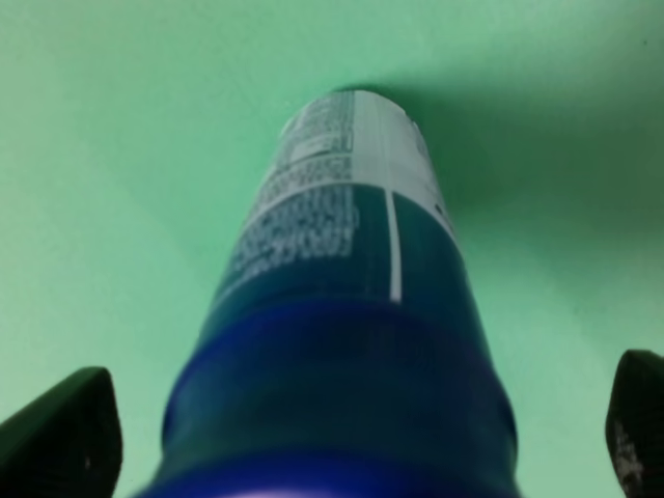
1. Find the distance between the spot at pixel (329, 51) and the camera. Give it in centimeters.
~21.2 cm.
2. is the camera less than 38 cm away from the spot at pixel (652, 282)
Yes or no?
Yes.
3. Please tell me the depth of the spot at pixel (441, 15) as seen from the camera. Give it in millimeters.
~207 mm.
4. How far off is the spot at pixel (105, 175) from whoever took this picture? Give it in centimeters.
~23.0 cm.
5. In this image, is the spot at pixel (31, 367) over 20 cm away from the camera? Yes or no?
Yes.
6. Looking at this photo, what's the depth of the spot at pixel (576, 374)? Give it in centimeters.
~25.6 cm.
